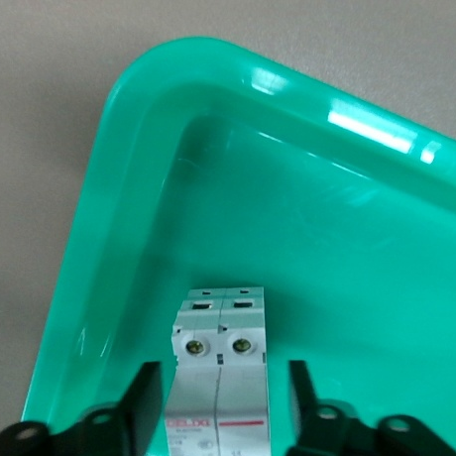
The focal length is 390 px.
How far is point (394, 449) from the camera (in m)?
0.098
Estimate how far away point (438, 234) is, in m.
0.173
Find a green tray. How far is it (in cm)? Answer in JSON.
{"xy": [177, 85], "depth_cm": 13.6}
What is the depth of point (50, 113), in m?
0.162
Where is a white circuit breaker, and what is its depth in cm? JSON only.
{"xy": [221, 382], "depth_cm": 13.7}
